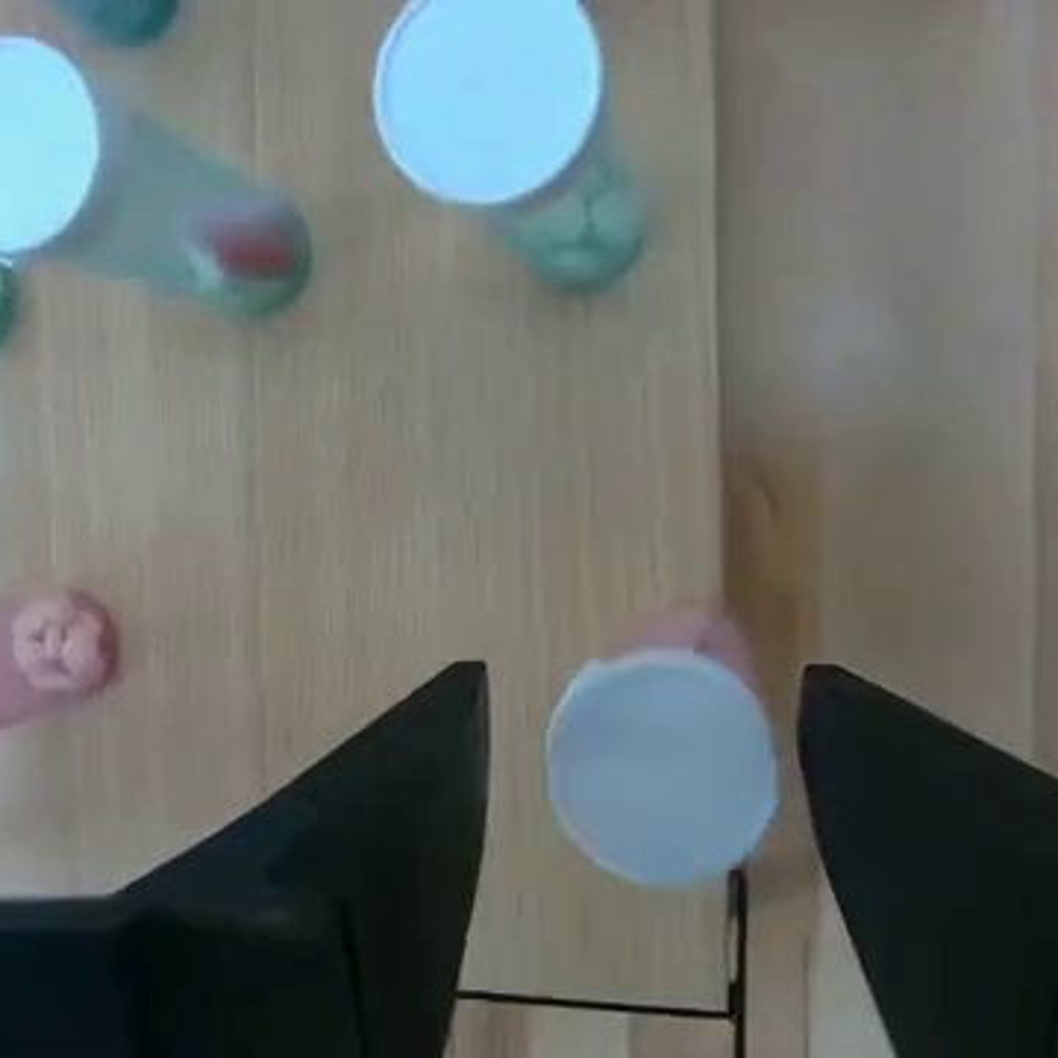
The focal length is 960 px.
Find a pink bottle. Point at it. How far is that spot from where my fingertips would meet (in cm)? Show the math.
Where the fingertips would meet: pixel (649, 704), depth ≈ 11.0 cm
Pink bottle: pixel (662, 768), depth ≈ 10.6 cm
Ahead = object depth - fingertip depth = 10.6 - 11.0 = -0.4 cm
Right of the fingertips ≈ 0.1 cm
Down from the fingertips ≈ 0.7 cm
Total distance = √(ahead² + right² + down²) = √((-0.4)² + 0.1² + 0.7²) = 0.8 cm
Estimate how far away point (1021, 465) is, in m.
0.195
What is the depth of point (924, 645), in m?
0.201
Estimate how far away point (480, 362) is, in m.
0.169
